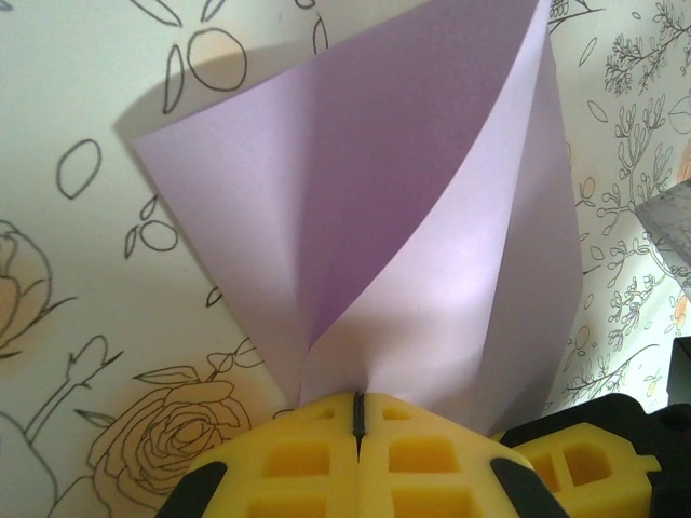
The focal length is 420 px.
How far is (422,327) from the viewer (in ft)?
0.312

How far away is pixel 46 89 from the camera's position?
5.3cm

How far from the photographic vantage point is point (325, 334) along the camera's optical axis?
0.276ft

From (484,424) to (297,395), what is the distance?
0.222 feet

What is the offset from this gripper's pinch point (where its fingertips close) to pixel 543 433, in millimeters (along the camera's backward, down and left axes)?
(-24, 15, -53)

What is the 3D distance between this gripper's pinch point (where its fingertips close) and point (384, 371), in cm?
1.1

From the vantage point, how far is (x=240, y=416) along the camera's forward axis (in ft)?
0.260

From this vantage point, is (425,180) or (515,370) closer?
(425,180)

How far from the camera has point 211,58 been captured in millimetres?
64

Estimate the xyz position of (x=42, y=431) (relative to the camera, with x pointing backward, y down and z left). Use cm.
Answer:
(-6.1, 2.5, 4.5)

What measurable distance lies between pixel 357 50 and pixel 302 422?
6.8cm

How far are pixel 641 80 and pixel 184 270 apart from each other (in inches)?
6.10

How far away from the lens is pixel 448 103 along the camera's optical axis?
8.1 centimetres

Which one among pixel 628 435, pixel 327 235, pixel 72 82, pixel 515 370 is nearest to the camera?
pixel 72 82

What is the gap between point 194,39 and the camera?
62 millimetres

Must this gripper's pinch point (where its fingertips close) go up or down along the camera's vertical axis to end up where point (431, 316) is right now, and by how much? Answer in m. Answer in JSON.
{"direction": "up", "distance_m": 0.021}

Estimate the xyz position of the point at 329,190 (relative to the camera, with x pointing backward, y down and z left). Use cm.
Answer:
(-7.7, -1.3, 0.4)

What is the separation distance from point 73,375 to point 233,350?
0.024m

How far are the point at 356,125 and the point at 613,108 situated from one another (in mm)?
102

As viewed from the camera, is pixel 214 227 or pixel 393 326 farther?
pixel 393 326

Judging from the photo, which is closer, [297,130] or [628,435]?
[297,130]

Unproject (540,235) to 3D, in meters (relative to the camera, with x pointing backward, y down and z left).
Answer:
(-0.122, -0.007, -0.056)

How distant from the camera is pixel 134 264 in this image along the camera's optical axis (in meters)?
0.064

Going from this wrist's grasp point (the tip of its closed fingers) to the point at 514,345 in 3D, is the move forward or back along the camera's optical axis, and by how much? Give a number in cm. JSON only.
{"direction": "forward", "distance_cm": 3.3}

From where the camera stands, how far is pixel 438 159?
0.083 meters

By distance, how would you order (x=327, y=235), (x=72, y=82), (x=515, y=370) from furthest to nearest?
(x=515, y=370), (x=327, y=235), (x=72, y=82)

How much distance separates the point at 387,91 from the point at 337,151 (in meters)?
0.015
